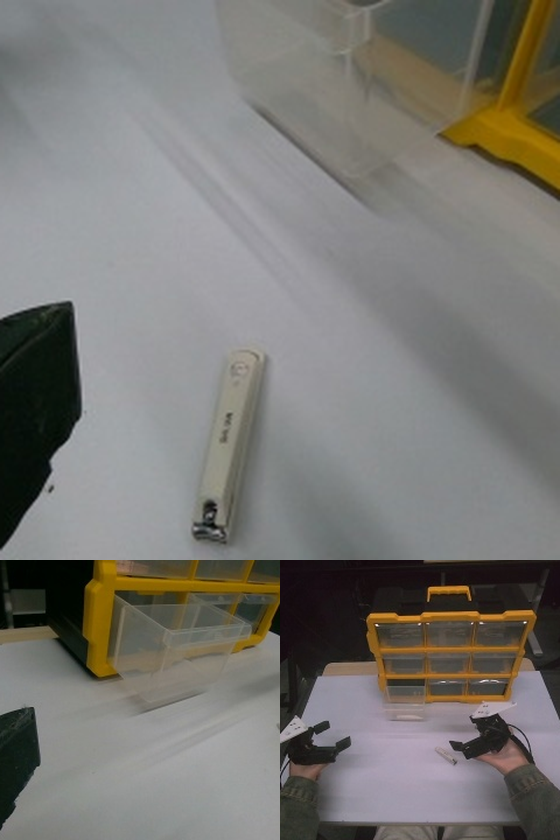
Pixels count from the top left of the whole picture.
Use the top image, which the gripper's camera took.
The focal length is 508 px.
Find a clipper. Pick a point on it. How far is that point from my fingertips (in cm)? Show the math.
Where the fingertips would meet: at (314, 319), depth ~ 11.2 cm
Clipper: at (232, 449), depth ~ 17.5 cm
Forward = object depth - fingertip depth = 17.5 - 11.2 = 6.3 cm
Right of the fingertips ~ -2.3 cm
Down from the fingertips ~ 5.0 cm
Straight-line distance = sqrt(forward**2 + right**2 + down**2) = sqrt(6.3**2 + (-2.3)**2 + 5.0**2) = 8.4 cm
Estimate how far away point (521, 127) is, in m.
0.249
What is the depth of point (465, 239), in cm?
23.6
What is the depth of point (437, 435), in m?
0.184
